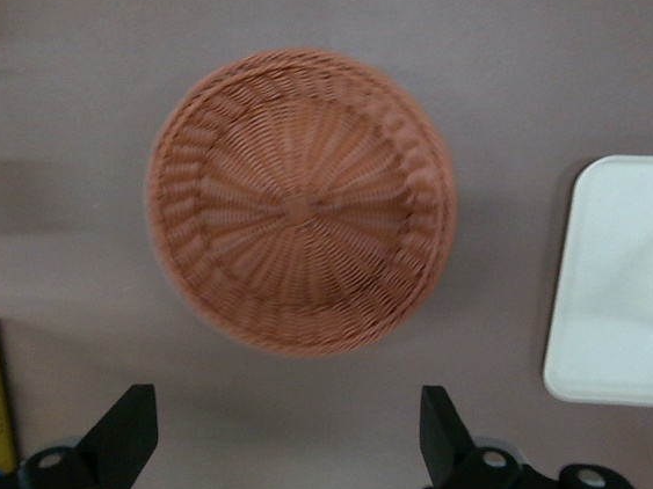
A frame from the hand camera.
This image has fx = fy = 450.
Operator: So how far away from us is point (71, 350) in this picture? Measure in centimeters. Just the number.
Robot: 54.9
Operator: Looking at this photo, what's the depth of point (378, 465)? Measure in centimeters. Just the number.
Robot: 54.7
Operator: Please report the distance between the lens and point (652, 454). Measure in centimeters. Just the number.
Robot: 50.8
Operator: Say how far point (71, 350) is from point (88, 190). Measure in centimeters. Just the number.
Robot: 20.4
